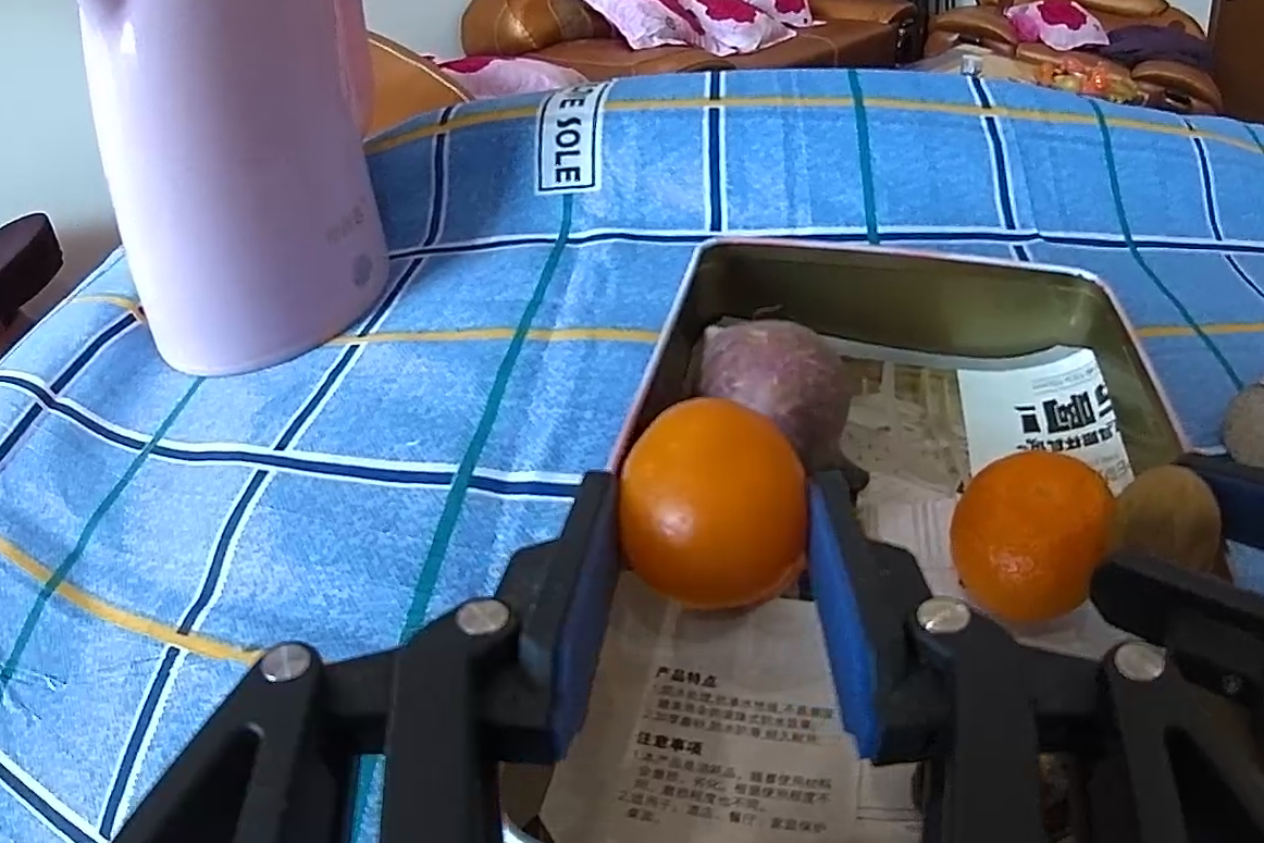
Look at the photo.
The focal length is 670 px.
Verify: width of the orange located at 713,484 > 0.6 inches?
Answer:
Yes
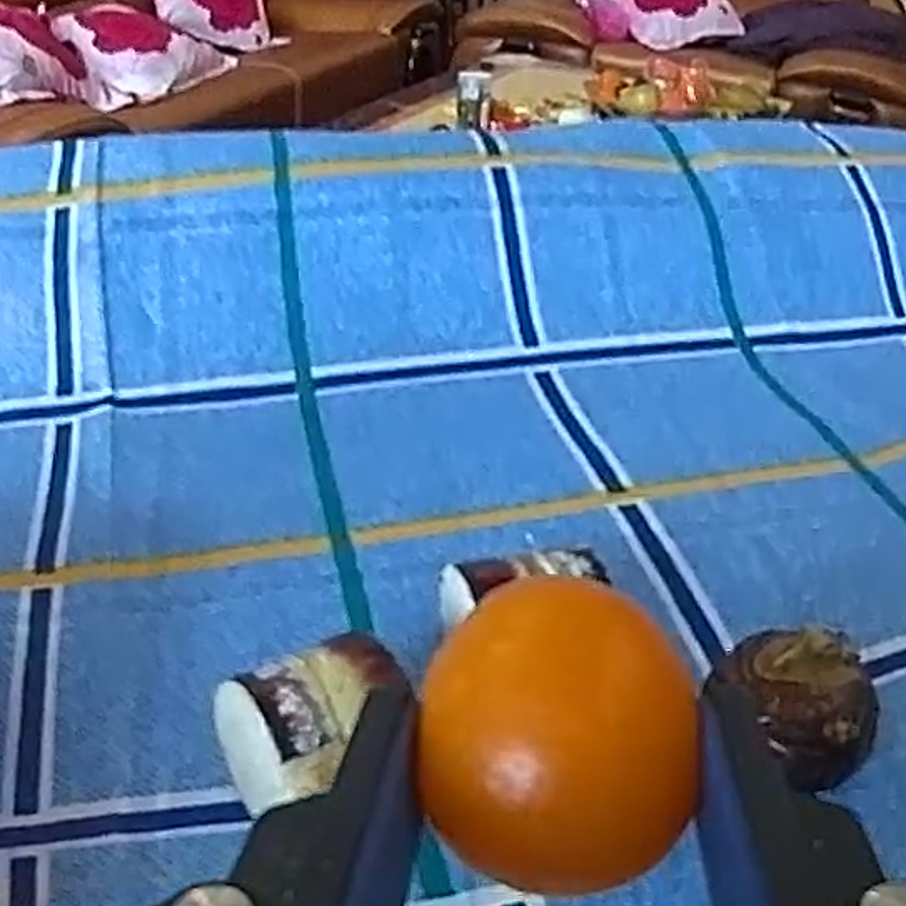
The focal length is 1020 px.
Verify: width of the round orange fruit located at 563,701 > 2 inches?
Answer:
No
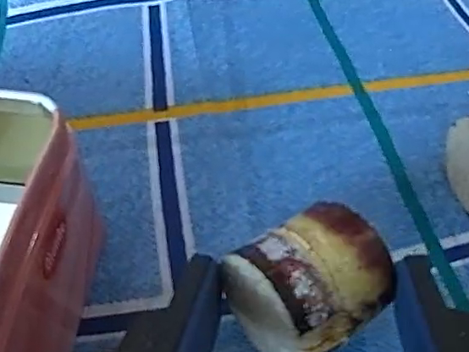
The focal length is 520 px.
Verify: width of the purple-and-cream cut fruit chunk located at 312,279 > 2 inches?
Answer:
No
